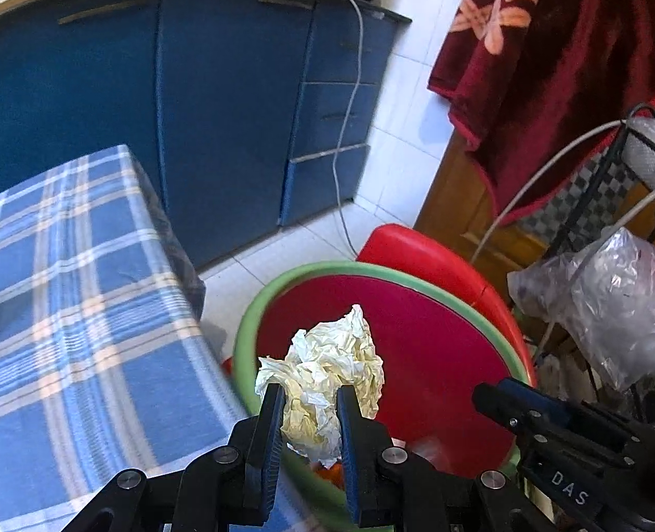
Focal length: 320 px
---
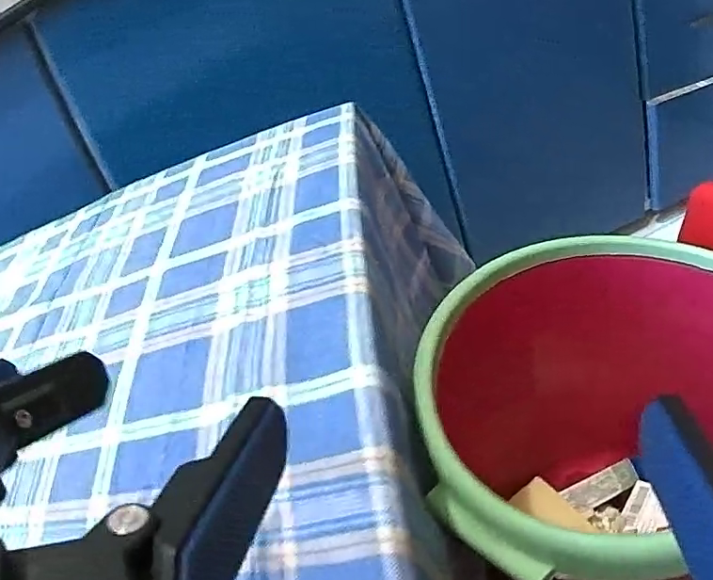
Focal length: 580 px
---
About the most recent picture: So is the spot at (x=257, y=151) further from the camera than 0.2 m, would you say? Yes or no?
Yes
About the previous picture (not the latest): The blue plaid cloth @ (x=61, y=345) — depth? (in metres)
0.126 m
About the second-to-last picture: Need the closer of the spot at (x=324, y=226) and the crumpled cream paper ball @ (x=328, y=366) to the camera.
The crumpled cream paper ball @ (x=328, y=366)
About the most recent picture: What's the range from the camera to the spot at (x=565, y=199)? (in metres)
0.964 m
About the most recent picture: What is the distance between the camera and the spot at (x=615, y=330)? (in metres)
0.398 m
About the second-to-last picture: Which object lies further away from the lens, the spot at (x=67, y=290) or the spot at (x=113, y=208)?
The spot at (x=113, y=208)
